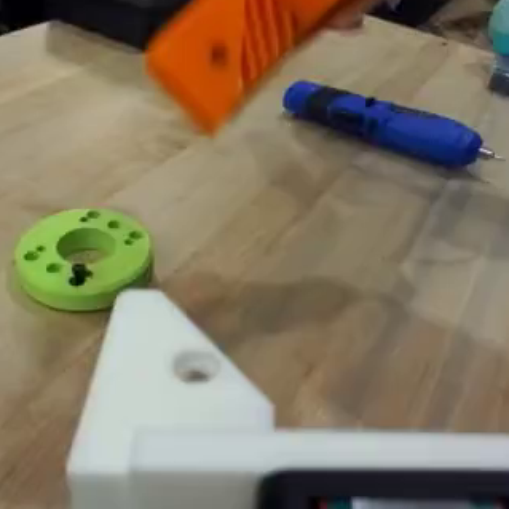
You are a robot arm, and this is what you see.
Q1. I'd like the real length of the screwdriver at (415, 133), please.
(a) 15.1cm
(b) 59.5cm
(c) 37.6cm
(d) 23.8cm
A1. d

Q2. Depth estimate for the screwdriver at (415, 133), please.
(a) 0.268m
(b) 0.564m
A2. b

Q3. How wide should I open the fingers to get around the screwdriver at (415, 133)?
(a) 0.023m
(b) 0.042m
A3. b

